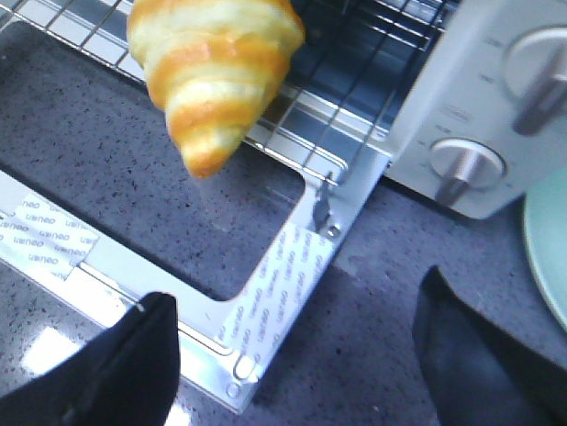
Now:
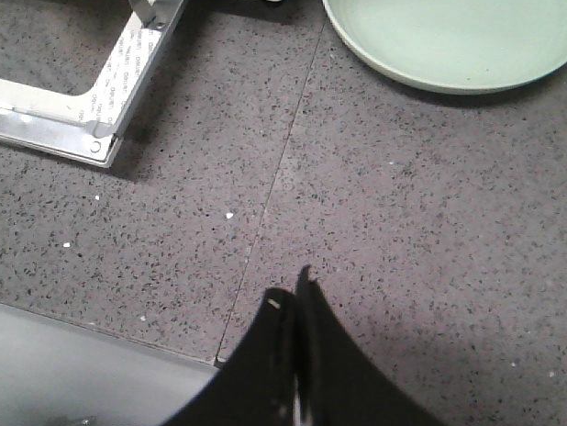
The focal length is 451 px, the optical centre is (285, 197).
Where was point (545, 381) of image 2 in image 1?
out of view
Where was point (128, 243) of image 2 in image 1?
out of view
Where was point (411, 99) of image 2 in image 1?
out of view
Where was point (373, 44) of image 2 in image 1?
[566, 291]
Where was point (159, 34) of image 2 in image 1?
[331, 246]
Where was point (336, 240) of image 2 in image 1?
out of view
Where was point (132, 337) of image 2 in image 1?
out of view
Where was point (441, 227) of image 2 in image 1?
out of view
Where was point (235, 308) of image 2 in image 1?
out of view
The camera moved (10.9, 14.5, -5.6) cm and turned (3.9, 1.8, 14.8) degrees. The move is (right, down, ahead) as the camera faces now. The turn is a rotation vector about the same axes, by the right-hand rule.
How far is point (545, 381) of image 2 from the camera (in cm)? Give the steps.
Match in image 1: out of view, so can't triangulate
Depth by eye ≈ 24.5 cm
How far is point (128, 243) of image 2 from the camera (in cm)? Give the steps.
Match in image 1: out of view, so can't triangulate
Depth by eye ≈ 28.5 cm
